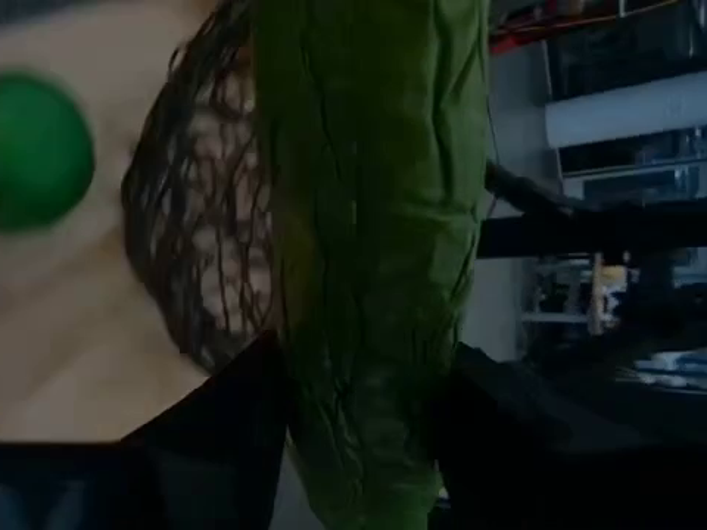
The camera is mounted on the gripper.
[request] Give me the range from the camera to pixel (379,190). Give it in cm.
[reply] 6.9 cm
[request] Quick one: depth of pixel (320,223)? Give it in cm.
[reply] 7.2 cm
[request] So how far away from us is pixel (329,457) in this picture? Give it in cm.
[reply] 9.1 cm
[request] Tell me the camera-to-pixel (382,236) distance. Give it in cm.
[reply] 7.2 cm
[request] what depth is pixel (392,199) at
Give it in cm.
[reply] 6.9 cm
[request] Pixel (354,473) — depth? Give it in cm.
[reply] 9.2 cm
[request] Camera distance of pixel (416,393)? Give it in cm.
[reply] 8.4 cm
